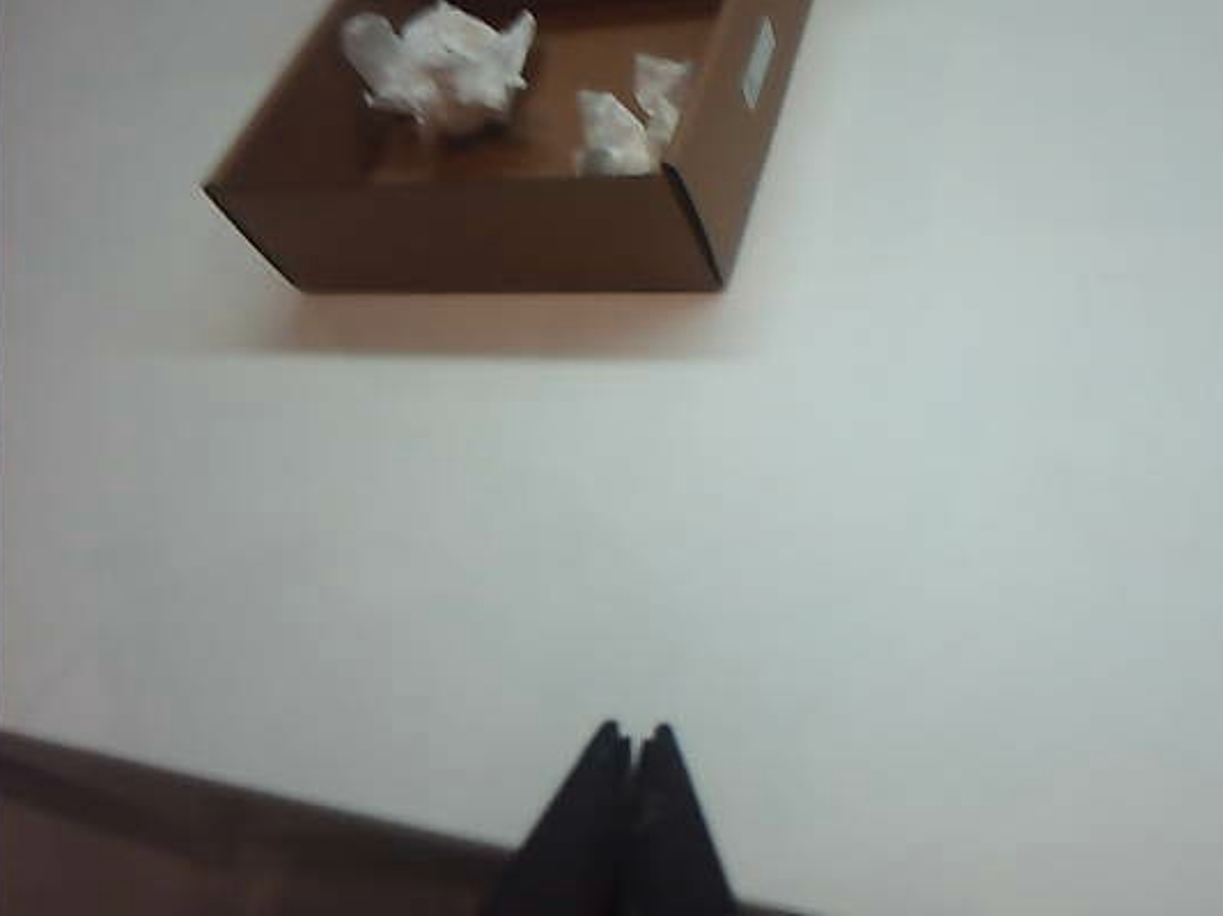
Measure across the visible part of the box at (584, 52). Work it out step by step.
Actual size ≈ 22.0 cm
Endpoints: (297, 52), (795, 52)
Size in pixels = 795 - 297 = 498 px
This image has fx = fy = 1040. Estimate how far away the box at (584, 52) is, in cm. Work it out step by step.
Distance = focal length * actual size / size in pixels = 1040 * 22.0 / 498 = 45.9 cm
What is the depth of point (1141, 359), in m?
0.32
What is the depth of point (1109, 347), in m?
0.33
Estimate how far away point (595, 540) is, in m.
0.34
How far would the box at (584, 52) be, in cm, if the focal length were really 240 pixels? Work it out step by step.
Distance = focal length * actual size / size in pixels = 240 * 22.0 / 498 = 10.6 cm
